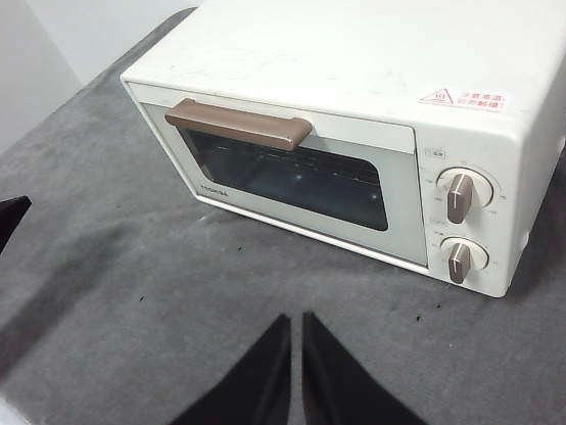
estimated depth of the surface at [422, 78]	30.9 centimetres
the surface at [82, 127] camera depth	82.1 centimetres
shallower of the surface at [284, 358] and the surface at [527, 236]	the surface at [284, 358]
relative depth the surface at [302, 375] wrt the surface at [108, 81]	-79.4 centimetres
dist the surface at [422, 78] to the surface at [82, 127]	68.0 centimetres
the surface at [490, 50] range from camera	30.8 centimetres
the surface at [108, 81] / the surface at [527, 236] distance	80.6 centimetres
